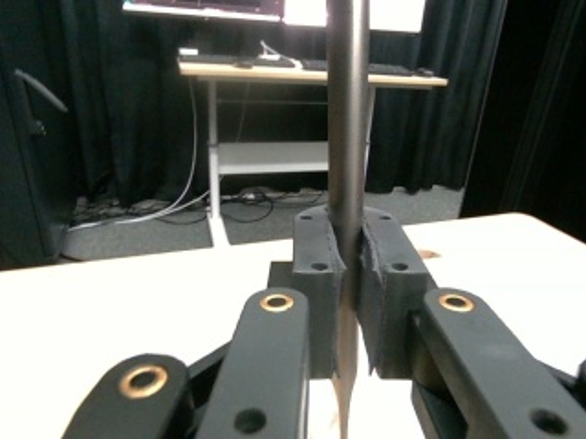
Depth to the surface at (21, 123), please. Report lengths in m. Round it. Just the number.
1.2

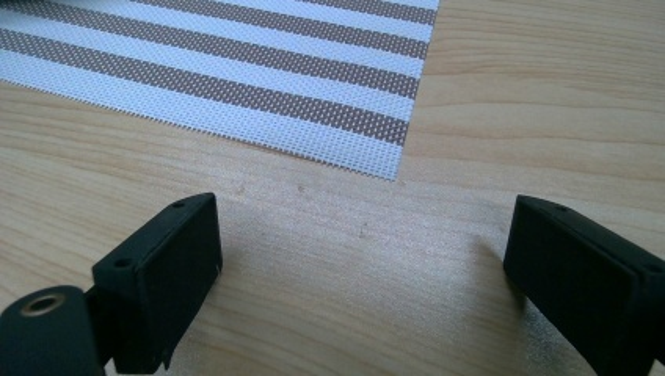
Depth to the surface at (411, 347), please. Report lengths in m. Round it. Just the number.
0.1

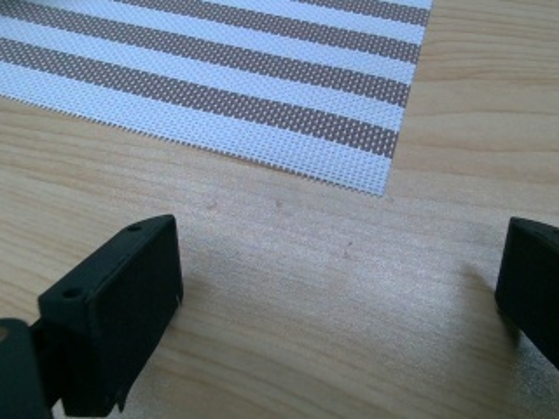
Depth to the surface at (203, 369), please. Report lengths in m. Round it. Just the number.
0.1

